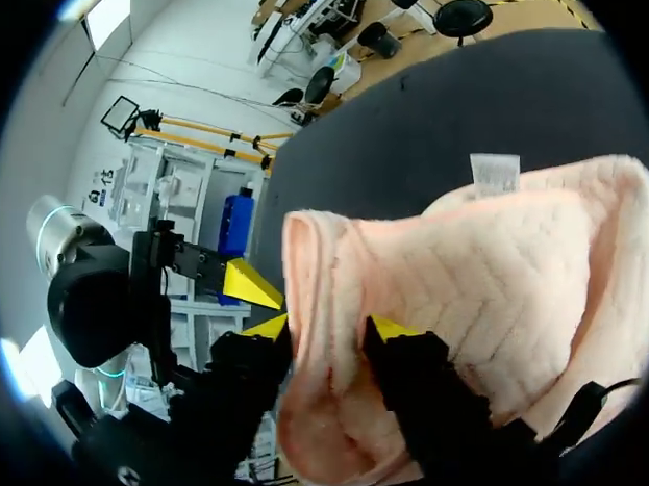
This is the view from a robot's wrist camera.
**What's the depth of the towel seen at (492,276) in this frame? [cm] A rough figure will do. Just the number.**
10

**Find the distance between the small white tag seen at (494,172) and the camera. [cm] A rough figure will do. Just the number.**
11

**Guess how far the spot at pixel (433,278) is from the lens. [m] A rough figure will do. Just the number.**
0.12

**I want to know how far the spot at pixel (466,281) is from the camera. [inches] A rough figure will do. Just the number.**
4

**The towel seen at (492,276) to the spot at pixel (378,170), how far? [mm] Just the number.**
166

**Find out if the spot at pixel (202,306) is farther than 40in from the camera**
Yes

